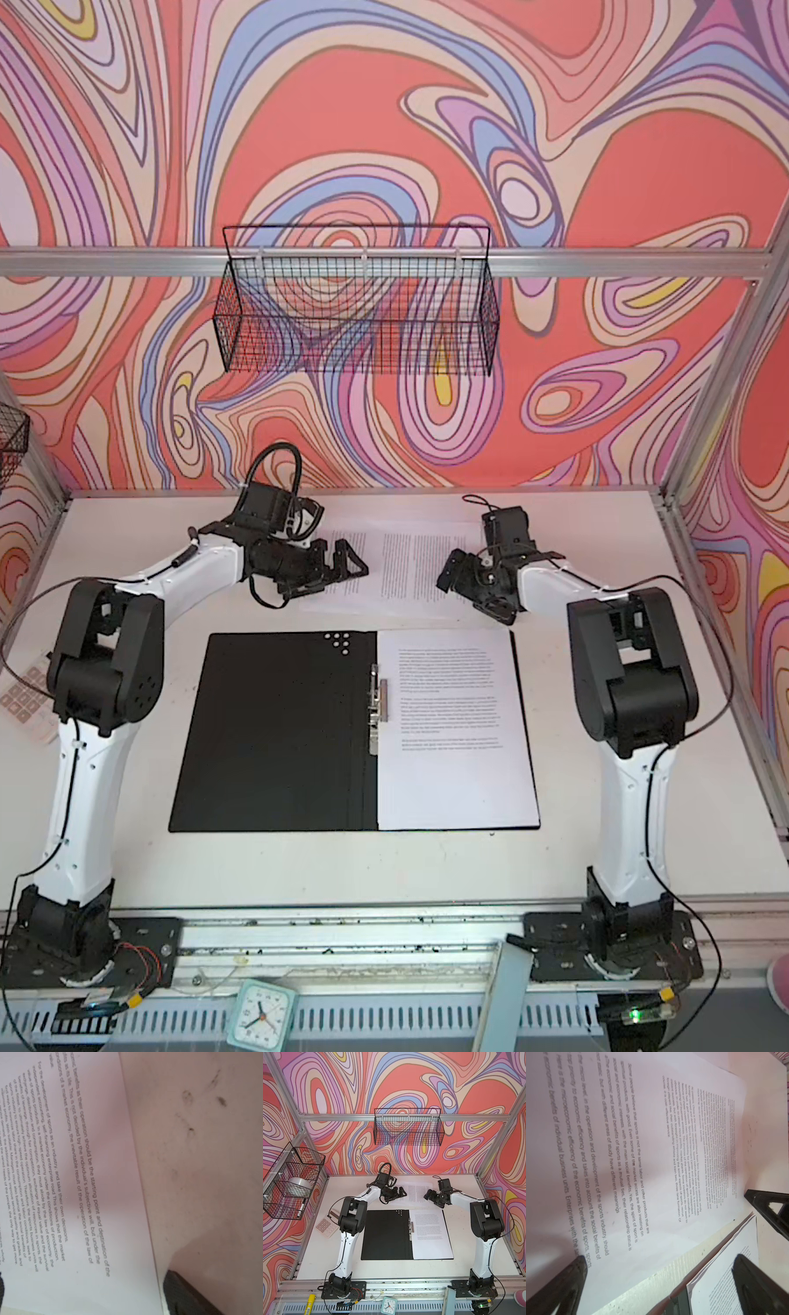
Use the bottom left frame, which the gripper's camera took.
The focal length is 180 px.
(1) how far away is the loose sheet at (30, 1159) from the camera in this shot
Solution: 12.5 cm
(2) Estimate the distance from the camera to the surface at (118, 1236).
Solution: 11.1 cm
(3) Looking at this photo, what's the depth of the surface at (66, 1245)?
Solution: 12.0 cm
